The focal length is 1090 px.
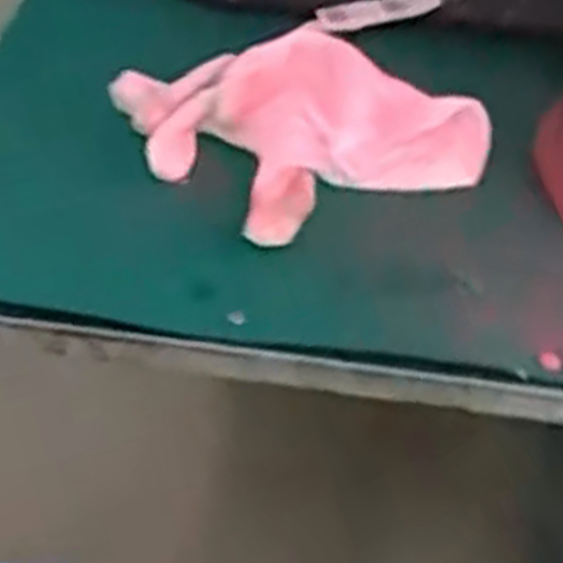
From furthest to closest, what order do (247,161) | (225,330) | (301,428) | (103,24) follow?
1. (301,428)
2. (103,24)
3. (247,161)
4. (225,330)

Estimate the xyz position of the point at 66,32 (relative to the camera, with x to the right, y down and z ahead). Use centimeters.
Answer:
(-10.6, -12.3, 54.6)

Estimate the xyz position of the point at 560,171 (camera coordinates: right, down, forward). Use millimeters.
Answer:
(124, -49, 480)

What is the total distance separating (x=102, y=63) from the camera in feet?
1.755

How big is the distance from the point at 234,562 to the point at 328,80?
3.489ft

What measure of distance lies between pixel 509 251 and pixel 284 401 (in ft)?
3.106

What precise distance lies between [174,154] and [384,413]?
0.910 m

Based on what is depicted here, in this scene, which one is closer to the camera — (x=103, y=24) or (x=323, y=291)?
(x=323, y=291)

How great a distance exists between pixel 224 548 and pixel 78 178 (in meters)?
1.033

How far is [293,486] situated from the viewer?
4.654 feet

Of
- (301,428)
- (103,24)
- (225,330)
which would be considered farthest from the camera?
(301,428)

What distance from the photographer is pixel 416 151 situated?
0.491 m

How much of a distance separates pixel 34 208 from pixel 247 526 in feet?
3.335

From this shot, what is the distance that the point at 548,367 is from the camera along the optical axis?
43.1 centimetres

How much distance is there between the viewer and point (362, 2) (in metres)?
0.549

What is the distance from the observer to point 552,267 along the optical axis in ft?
1.553

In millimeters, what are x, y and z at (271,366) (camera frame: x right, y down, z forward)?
(-4, 34, 445)

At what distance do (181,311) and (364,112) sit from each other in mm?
128

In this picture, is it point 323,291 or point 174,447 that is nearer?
point 323,291

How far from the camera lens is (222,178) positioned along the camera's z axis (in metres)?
0.493

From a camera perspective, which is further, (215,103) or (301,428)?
(301,428)

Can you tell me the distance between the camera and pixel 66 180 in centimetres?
50.6

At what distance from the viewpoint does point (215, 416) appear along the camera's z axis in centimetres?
144.7
